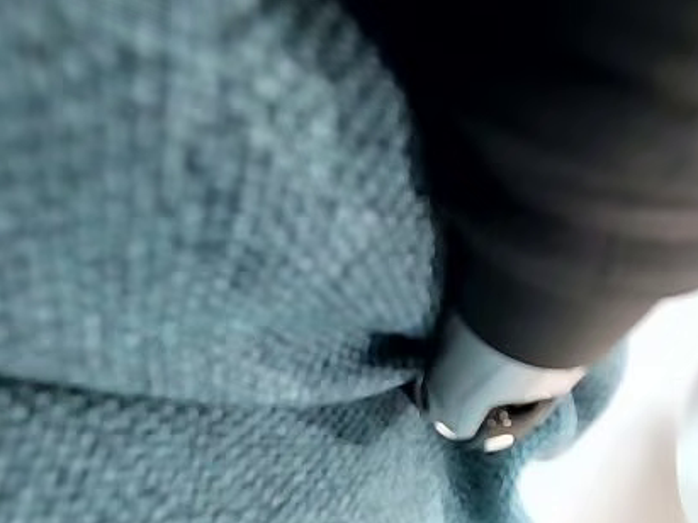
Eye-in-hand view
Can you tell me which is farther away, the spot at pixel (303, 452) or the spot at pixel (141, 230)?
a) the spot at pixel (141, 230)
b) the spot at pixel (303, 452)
b
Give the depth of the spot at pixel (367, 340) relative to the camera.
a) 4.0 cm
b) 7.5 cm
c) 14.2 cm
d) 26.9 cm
b
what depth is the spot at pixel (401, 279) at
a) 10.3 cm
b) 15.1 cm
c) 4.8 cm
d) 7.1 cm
d
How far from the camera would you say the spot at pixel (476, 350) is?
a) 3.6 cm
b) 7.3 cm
b
